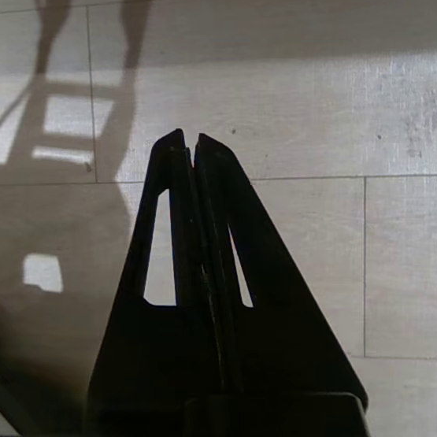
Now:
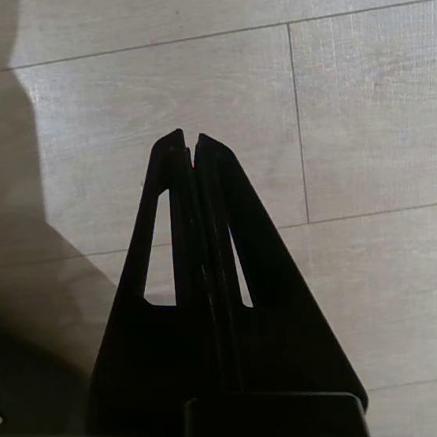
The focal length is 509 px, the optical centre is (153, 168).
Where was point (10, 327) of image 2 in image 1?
[80, 403]
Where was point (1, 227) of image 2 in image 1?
[87, 314]
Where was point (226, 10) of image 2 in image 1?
[310, 158]
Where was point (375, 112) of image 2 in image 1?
out of view
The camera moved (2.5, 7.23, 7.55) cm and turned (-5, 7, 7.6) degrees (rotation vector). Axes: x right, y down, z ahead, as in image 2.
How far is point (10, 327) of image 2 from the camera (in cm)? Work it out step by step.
Same point in image 1: (80, 403)
Lens distortion: small
Without the rotation = (80, 403) rotated by (5, -7, -7.6) degrees = (48, 367)
Disparity in y = 367 − 327 = 40 px
Pixels from centre = 367 − 168 = 199 px
Depth = (focal length × move down − pixels from centre × move ahead) ÷ disparity = (509 × 7.23 − 199 × 7.55) ÷ 40 = (3680.07 − 1502.45) ÷ 40 = 2177.62 ÷ 40 = 54.4 cm
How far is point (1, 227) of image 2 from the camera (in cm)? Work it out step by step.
Same point in image 1: (87, 314)
Lens distortion: small
Without the rotation = (87, 314) rotated by (5, -7, -7.6) degrees = (42, 281)
Disparity in y = 281 − 227 = 54 px
Pixels from centre = 281 − 168 = 113 px
Depth = (focal length × move down − pixels from centre × move ahead) ÷ disparity = (509 × 7.23 − 113 × 7.55) ÷ 54 = (3680.07 − 853.15) ÷ 54 = 2826.92 ÷ 54 = 52.4 cm
